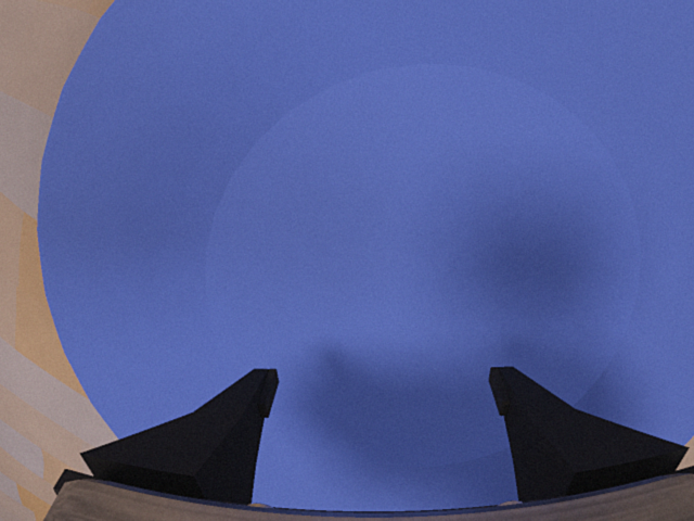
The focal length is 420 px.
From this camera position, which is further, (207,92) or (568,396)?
(568,396)

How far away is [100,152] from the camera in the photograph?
0.11m

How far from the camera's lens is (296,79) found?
4.32 inches

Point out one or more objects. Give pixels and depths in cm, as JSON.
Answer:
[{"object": "plate", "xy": [408, 226], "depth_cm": 12.5}]

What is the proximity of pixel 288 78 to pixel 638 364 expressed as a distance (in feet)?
0.52

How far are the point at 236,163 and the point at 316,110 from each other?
2.8cm

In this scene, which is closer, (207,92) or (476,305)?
(207,92)

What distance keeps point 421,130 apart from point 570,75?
1.87 inches

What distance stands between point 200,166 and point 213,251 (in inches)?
1.10

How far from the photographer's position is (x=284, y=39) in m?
0.10

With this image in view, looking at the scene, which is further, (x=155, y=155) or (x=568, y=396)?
(x=568, y=396)

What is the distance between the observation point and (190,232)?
0.13 metres

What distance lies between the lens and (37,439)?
19.1 centimetres

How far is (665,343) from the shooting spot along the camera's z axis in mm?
128

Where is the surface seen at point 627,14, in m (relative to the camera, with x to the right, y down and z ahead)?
(0.075, -0.069, 0.085)

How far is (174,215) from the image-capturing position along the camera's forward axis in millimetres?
125

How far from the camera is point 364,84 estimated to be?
0.11 metres

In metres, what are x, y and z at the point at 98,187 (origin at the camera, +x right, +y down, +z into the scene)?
(-0.076, -0.022, 0.114)
